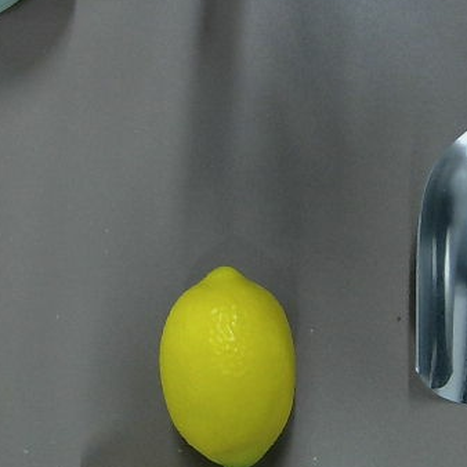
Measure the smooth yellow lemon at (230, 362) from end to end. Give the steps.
True size ≈ 7.6 cm
Edges: (183, 437), (273, 296)
Size in the image = sqrt((273 - 183)^2 + (437 - 296)^2) = 167 px
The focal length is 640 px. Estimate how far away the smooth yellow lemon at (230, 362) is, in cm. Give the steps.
Depth = focal length * true size / size in the image = 640 * 7.6 / 167 = 29.1 cm
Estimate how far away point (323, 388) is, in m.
0.333
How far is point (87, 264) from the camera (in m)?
0.359
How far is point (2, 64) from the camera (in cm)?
38.4
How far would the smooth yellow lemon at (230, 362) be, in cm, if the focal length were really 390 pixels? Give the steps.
Depth = focal length * true size / size in the image = 390 * 7.6 / 167 = 17.7 cm
